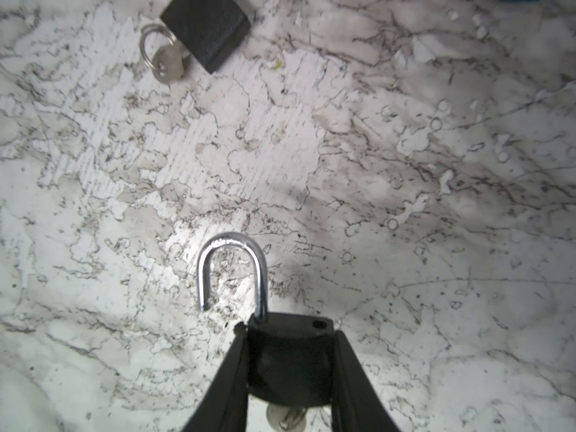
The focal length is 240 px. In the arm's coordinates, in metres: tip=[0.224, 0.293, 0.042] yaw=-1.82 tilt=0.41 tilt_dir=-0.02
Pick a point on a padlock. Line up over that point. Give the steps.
Padlock: at (291, 362)
Spot straight below the gripper: (292, 345)
Gap right in the picture ≈ 0.001 m
Gap up in the picture ≈ 0.002 m
Picture right, in the arm's axes = (cos(yaw), sin(yaw)) = (cos(-1.82), sin(-1.82)) = (-0.247, -0.969)
Picture up, in the arm's axes = (-sin(yaw), cos(yaw)) = (0.969, -0.247)
Move = gap right × picture right + gap up × picture up = 0.001 × (-0.247, -0.969) + 0.002 × (0.969, -0.247) = (0.002, -0.001) m
New position = tip + move = (0.224, 0.293) + (0.002, -0.001) = (0.226, 0.292) m
Length of the move = √(0.002² + (-0.001)²) = 0.002 m
Lined up before the move (within 0.02 m)? 0.002 < 0.02, so yes
